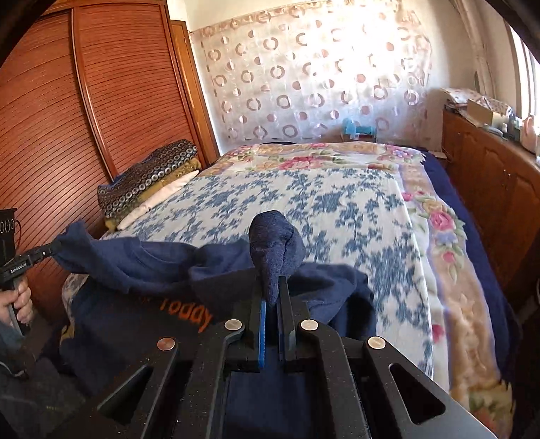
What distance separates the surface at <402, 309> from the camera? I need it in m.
The depth is 0.167 meters.
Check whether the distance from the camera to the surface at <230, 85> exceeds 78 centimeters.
Yes
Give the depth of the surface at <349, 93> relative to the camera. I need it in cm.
The camera is 162.7 centimeters from the surface at <349, 93>.
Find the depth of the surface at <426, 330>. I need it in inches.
Approximately 5.6 inches.
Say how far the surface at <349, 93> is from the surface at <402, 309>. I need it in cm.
Approximately 198.7 centimeters.
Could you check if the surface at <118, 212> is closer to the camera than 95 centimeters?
Yes
